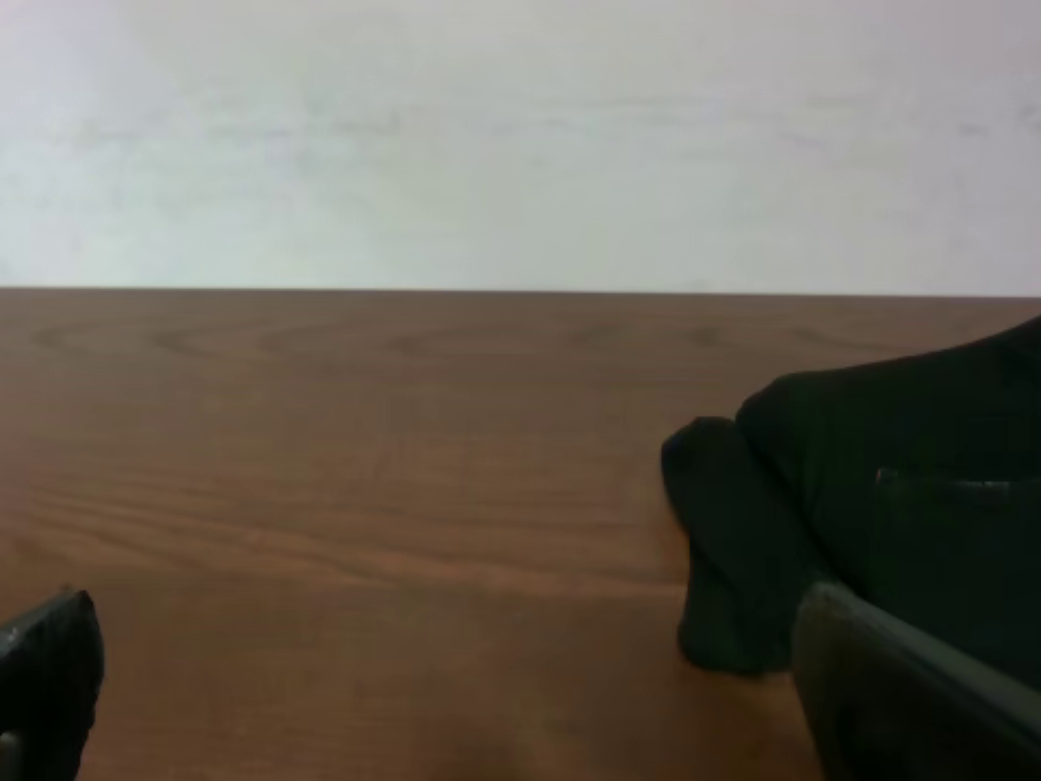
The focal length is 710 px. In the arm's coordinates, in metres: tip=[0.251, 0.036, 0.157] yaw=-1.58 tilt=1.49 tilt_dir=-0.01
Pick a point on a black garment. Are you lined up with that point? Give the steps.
Black garment: pixel (920, 478)
Where the gripper would land if lowered vertically: below the picture
Error right in the picture ≈ 0.194 m
Error up in the picture ≈ 0.174 m
Picture right, in the arm's axes = (cos(yaw), sin(yaw)) = (cos(-1.58), sin(-1.58)) = (-0.009, -1.000)
Picture up, in the arm's axes = (-sin(yaw), cos(yaw)) = (1.000, -0.009)
Move = error right · picture right + error up · picture up = 0.194 · (-0.009, -1.000) + 0.174 · (1.000, -0.009) = (0.172, -0.196) m
Goal = tip + move = (0.251, 0.036) + (0.172, -0.196) = (0.423, -0.160) m
Distance to move = √(0.172² + (-0.196)²) = 0.261 m
Lined up (within 0.02 m)? 0.261 ≥ 0.02, so no
